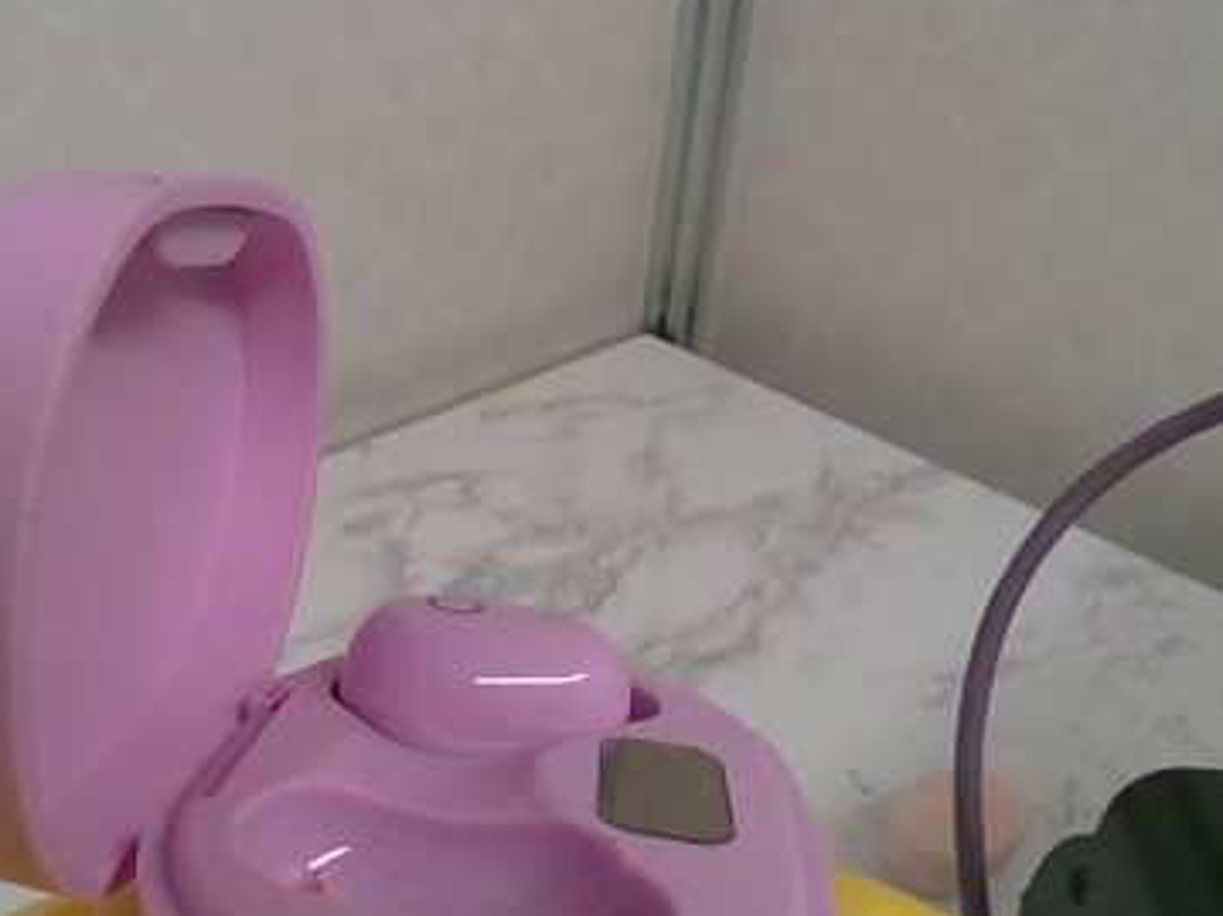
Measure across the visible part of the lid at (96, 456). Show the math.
Physical size ≈ 4.2 cm
Edge pixels: (17, 881), (149, 178)
Size in the image = sqrt((149 - 17)^2 + (881 - 178)^2) = 715 px
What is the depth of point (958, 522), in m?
0.727
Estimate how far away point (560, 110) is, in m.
0.808
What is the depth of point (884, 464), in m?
0.779
